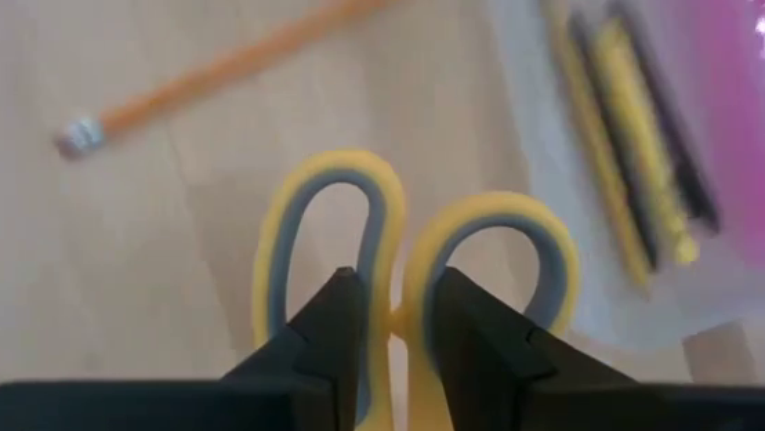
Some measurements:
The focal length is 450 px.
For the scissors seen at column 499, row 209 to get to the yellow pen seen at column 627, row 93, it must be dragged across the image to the right.
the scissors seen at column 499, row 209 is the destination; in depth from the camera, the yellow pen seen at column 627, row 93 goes closer
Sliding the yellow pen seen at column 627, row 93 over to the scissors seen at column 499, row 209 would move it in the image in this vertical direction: down.
